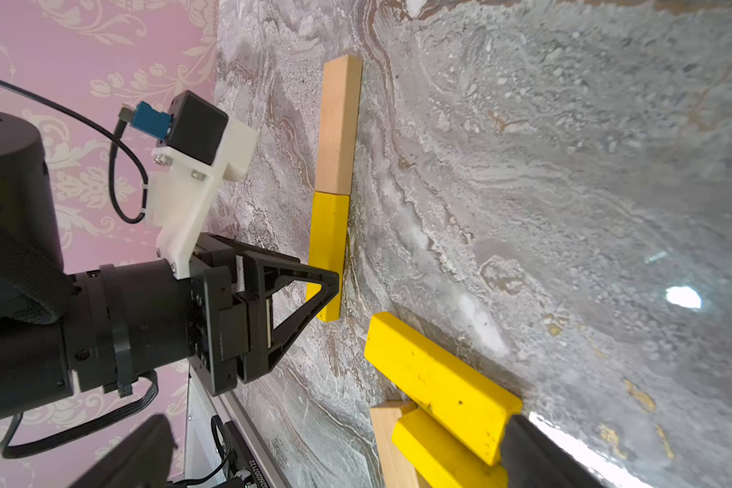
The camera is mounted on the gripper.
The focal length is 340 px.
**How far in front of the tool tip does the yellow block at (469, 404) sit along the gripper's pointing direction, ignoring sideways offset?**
About 52 millimetres.

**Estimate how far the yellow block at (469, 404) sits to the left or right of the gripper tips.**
Approximately 65 millimetres right.

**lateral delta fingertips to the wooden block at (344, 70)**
Just about 6 millimetres right.

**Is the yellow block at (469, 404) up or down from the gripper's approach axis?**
Move the gripper down.

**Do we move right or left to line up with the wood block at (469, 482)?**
Looks like right.

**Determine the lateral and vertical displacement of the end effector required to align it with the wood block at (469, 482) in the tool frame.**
Move the gripper 61 millimetres right and 72 millimetres down.

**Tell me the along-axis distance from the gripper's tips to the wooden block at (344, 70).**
About 198 millimetres, forward only.

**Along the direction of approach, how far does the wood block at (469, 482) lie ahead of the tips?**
About 31 millimetres along the axis.

